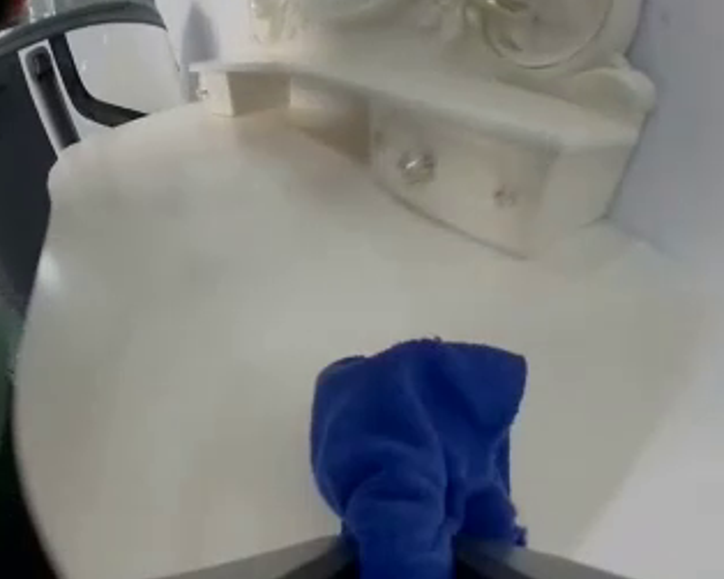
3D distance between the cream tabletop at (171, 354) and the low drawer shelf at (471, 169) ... 8.2 inches
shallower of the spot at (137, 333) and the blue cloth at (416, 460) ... the blue cloth at (416, 460)
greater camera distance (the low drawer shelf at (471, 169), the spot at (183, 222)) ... the spot at (183, 222)
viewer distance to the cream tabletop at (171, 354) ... 7.3 inches
